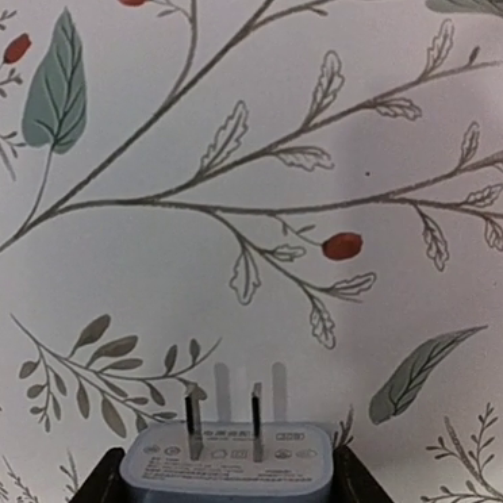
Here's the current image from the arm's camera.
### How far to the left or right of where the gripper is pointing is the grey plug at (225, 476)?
0.1 centimetres to the left.

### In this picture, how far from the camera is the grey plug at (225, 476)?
7.9 centimetres.

